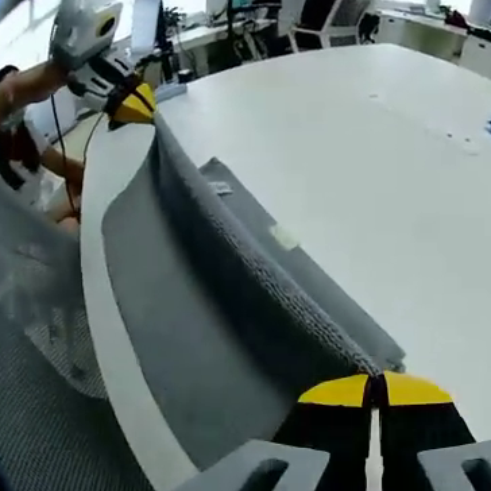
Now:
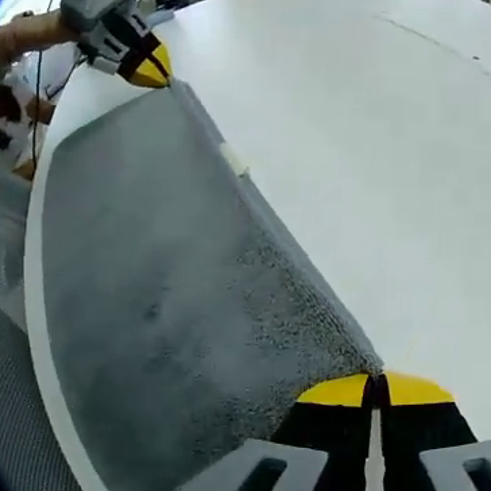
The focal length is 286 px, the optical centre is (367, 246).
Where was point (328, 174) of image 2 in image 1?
[352, 244]
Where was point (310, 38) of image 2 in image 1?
[317, 127]
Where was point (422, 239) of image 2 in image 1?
[418, 282]
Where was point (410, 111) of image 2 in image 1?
[402, 192]
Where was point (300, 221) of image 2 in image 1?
[339, 276]
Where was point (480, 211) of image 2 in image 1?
[455, 260]
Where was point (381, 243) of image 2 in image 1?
[392, 287]
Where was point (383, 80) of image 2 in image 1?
[379, 167]
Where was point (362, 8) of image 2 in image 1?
[352, 91]
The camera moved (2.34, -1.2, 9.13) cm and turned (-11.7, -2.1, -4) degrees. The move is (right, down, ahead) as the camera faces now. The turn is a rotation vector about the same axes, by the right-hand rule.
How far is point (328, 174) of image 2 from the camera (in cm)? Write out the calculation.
In image 1: (352, 244)
Lens distortion: small
Corrected for the turn = (352, 244) rotated by (11.7, 2.1, 4) degrees = (365, 184)
Disparity in x = 365 - 328 = 37 px
Pixels from centre = 365 - 367 = -2 px
Depth = (focal length × move right - pixels from centre × move ahead) / disparity = (286 × 2.34 - (-2) × 9.13) / 37 = (669.24 - (-18.26)) / 37 = 687.5 / 37 = 18.6 cm
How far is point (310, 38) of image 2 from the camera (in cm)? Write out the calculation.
In image 1: (317, 127)
Lens distortion: too large to triangulate
Estimated depth ≈ 28.6 cm
